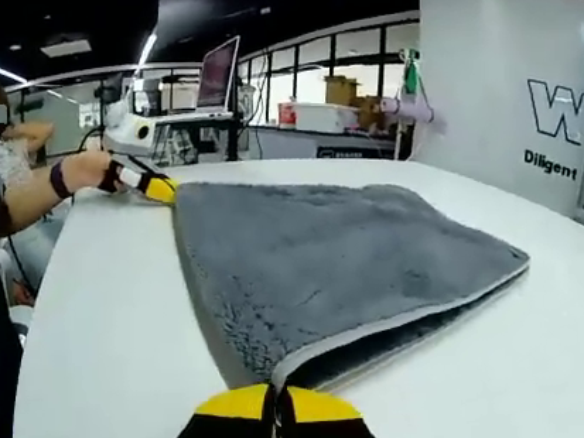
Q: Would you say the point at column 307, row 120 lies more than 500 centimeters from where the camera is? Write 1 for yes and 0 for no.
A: 0
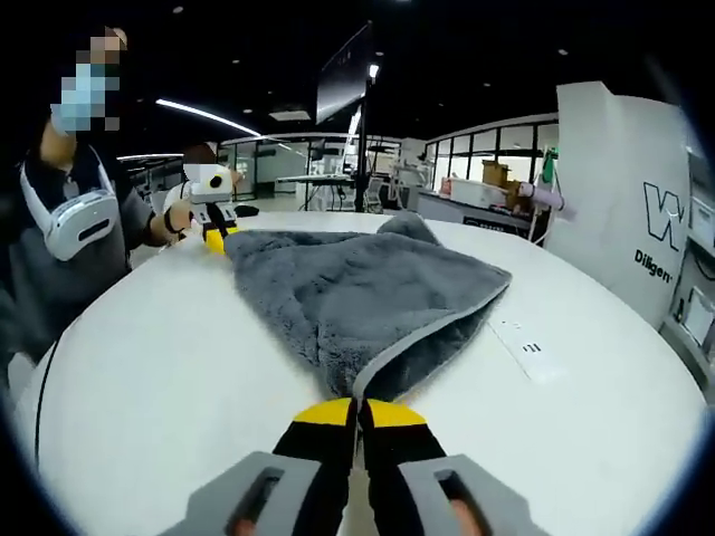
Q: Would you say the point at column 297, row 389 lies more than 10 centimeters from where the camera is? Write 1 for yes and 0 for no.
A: 1
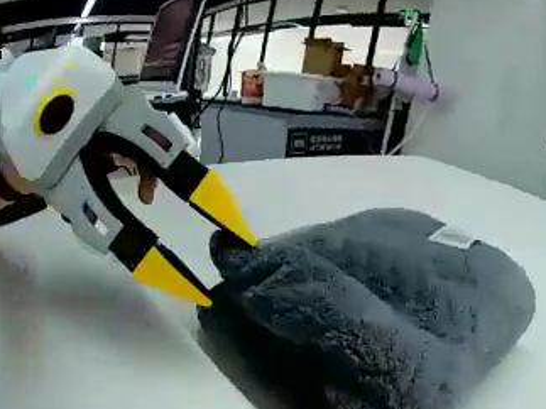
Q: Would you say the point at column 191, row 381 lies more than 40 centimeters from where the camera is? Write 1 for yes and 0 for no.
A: 0
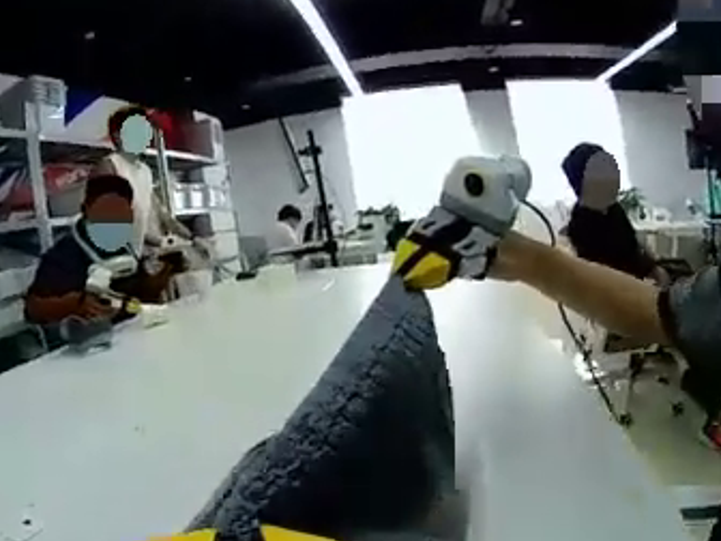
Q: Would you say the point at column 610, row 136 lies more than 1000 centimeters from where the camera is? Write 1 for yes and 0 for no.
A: 0
